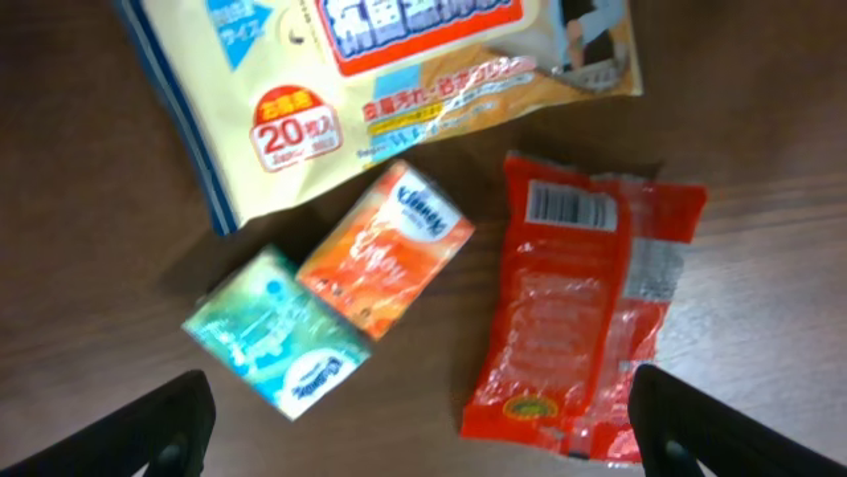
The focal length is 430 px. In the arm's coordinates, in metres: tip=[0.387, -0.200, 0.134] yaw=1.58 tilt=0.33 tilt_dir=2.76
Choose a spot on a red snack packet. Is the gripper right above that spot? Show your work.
Red snack packet: pixel (582, 312)
Where the gripper would land: (391, 272)
Error right in the picture ~ 0.096 m
Error up in the picture ~ -0.022 m
Picture right, in the arm's axes = (cos(yaw), sin(yaw)) = (cos(1.58), sin(1.58)) = (-0.009, 1.000)
Picture up, in the arm's axes = (-sin(yaw), cos(yaw)) = (-1.000, -0.009)
Move = error right * picture right + error up * picture up = 0.096 * (-0.009, 1.000) + (-0.022) * (-1.000, -0.009) = (0.021, 0.096) m
New position = tip + move = (0.387, -0.200) + (0.021, 0.096) = (0.408, -0.104) m
Length of the move = sqrt(0.021**2 + 0.096**2) = 0.098 m
Lined up (within 0.02 m)? 0.098 >= 0.02, so no
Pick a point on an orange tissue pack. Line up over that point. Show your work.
Orange tissue pack: pixel (385, 249)
Where the gripper would land: (391, 272)
Error right in the picture ~ -0.003 m
Error up in the picture ~ 0.011 m
Picture right, in the arm's axes = (cos(yaw), sin(yaw)) = (cos(1.58), sin(1.58)) = (-0.009, 1.000)
Picture up, in the arm's axes = (-sin(yaw), cos(yaw)) = (-1.000, -0.009)
Move = error right * picture right + error up * picture up = -0.003 * (-0.009, 1.000) + 0.011 * (-1.000, -0.009) = (-0.011, -0.003) m
New position = tip + move = (0.387, -0.200) + (-0.011, -0.003) = (0.376, -0.203) m
Length of the move = sqrt((-0.011)**2 + (-0.003)**2) = 0.011 m
Lined up to begin with (within 0.02 m)? 0.011 < 0.02, so yes
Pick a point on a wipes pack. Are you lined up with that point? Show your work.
Wipes pack: pixel (399, 93)
Where the gripper would land: (391, 272)
Error right in the picture ~ 0.003 m
Error up in the picture ~ 0.082 m
Picture right, in the arm's axes = (cos(yaw), sin(yaw)) = (cos(1.58), sin(1.58)) = (-0.009, 1.000)
Picture up, in the arm's axes = (-sin(yaw), cos(yaw)) = (-1.000, -0.009)
Move = error right * picture right + error up * picture up = 0.003 * (-0.009, 1.000) + 0.082 * (-1.000, -0.009) = (-0.082, 0.002) m
New position = tip + move = (0.387, -0.200) + (-0.082, 0.002) = (0.305, -0.198) m
Length of the move = sqrt((-0.082)**2 + 0.002**2) = 0.082 m
Lined up (within 0.02 m)? 0.082 >= 0.02, so no
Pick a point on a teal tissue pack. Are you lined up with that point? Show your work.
Teal tissue pack: pixel (279, 347)
Where the gripper would land: (391, 272)
Error right in the picture ~ -0.054 m
Error up in the picture ~ -0.037 m
Picture right, in the arm's axes = (cos(yaw), sin(yaw)) = (cos(1.58), sin(1.58)) = (-0.009, 1.000)
Picture up, in the arm's axes = (-sin(yaw), cos(yaw)) = (-1.000, -0.009)
Move = error right * picture right + error up * picture up = -0.054 * (-0.009, 1.000) + (-0.037) * (-1.000, -0.009) = (0.037, -0.054) m
New position = tip + move = (0.387, -0.200) + (0.037, -0.054) = (0.424, -0.254) m
Length of the move = sqrt(0.037**2 + (-0.054)**2) = 0.065 m
Lined up (within 0.02 m)? 0.065 >= 0.02, so no
